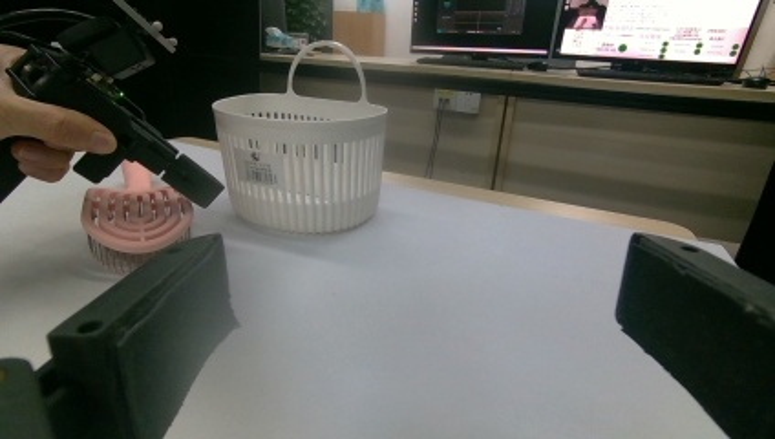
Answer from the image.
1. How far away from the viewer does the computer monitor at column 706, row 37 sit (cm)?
roughly 136.0 cm
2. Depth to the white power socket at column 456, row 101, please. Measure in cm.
roughly 144.5 cm
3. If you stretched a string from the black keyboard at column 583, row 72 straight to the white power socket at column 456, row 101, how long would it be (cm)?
roughly 47.1 cm
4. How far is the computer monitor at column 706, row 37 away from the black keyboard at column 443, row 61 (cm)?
roughly 91.5 cm
